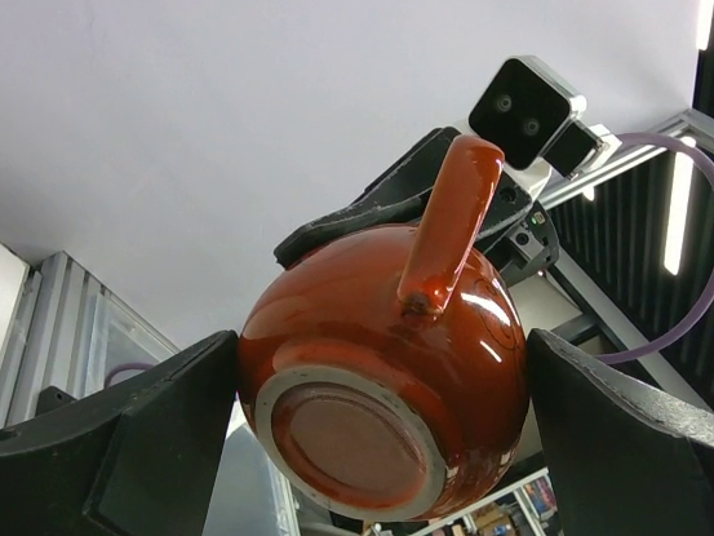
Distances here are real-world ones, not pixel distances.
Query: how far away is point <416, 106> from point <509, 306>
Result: 58.2 centimetres.
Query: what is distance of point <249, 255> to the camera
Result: 74.5 centimetres.
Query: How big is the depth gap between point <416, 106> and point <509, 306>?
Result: 53.6 centimetres.
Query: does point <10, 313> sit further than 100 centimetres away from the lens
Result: Nope.
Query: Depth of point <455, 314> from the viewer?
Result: 11.1 centimetres.
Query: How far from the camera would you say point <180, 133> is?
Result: 60.3 centimetres.
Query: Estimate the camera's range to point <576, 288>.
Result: 410.7 centimetres.
